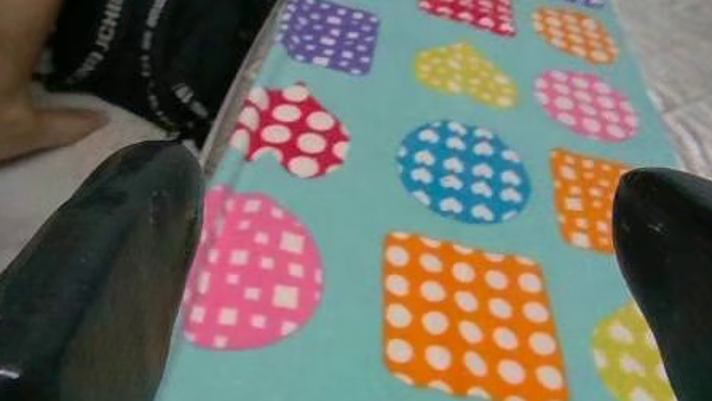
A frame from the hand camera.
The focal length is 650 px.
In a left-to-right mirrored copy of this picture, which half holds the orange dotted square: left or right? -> Left
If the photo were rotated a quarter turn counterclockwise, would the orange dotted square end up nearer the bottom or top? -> Top
